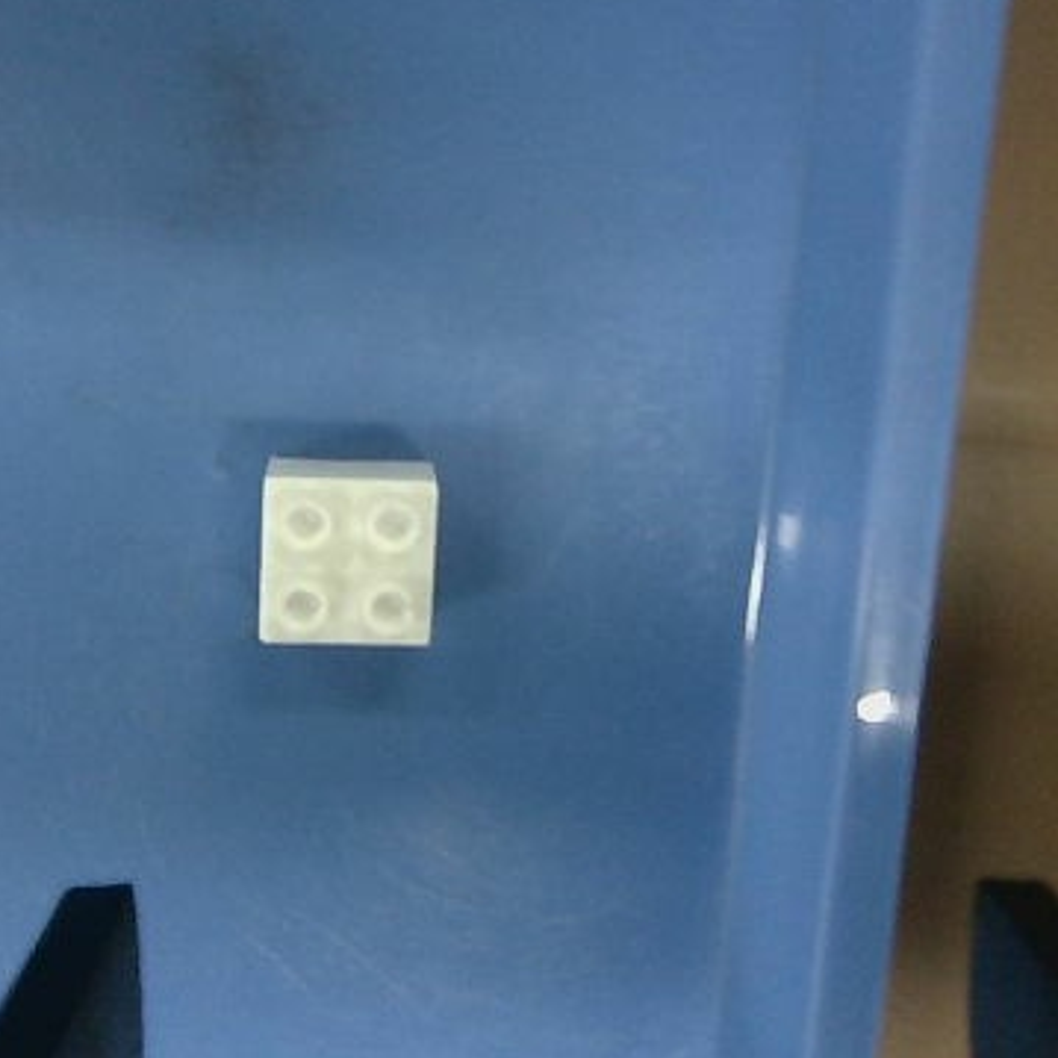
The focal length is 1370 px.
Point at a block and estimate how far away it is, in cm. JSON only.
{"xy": [346, 558], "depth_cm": 25.3}
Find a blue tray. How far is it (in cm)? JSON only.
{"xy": [57, 110], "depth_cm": 25.4}
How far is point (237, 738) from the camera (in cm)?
27.8
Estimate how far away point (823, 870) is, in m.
0.264
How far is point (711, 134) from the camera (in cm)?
26.3
